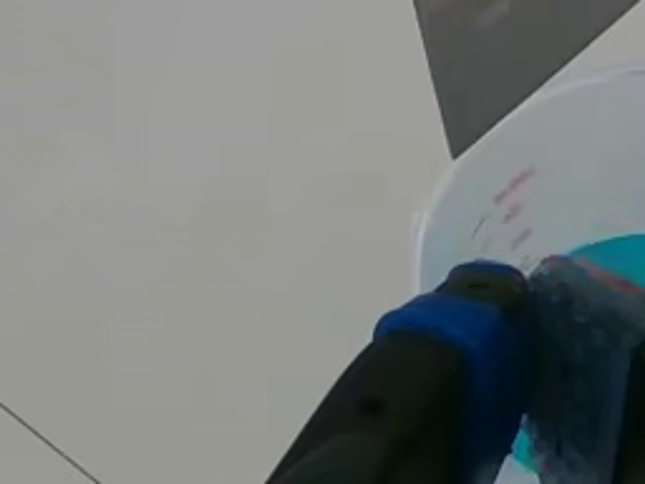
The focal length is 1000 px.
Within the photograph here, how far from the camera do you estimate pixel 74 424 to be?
0.30 metres

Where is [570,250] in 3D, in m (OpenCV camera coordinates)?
(0.064, 0.002, 0.249)

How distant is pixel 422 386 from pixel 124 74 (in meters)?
0.29

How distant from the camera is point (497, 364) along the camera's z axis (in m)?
0.10

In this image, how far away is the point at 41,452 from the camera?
0.29 meters

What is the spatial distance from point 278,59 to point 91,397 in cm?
12.8

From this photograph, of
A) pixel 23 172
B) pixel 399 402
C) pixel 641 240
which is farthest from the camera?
pixel 23 172

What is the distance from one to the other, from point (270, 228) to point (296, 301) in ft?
0.09

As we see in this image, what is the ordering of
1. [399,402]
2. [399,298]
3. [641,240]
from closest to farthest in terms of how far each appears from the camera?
[399,402] < [641,240] < [399,298]

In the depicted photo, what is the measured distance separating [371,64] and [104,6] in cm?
11.0

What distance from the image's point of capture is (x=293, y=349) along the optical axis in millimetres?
288

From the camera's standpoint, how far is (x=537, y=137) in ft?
0.70

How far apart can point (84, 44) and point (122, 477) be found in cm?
16.5

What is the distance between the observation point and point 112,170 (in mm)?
339

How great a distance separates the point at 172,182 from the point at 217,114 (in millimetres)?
28

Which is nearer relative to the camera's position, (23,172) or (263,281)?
(263,281)

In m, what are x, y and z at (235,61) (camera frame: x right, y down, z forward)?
(-0.029, -0.062, 0.347)

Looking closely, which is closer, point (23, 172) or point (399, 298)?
point (399, 298)

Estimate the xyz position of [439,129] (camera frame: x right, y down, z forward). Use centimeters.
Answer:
(3.7, -3.5, 31.0)

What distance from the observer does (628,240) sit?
0.807ft

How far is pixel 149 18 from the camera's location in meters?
0.37

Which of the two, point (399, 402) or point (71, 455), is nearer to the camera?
point (399, 402)

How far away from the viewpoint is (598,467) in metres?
0.10
